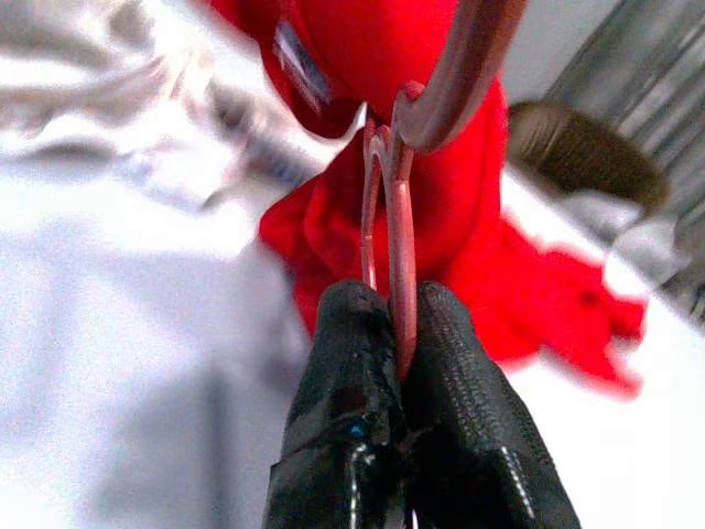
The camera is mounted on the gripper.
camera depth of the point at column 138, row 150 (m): 0.268
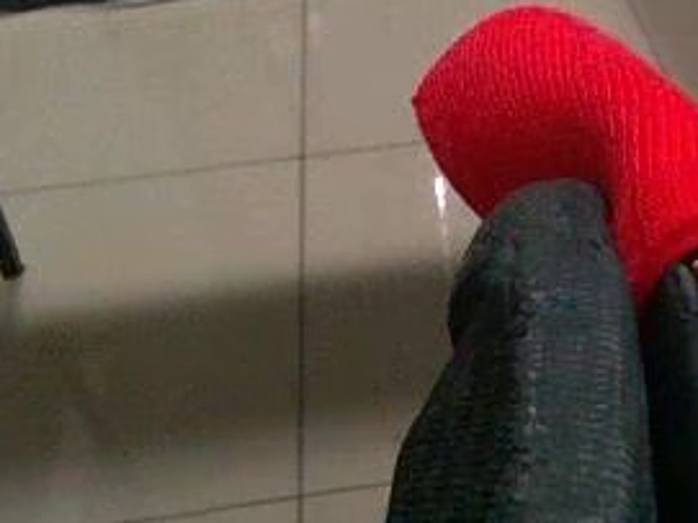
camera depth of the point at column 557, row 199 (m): 0.083
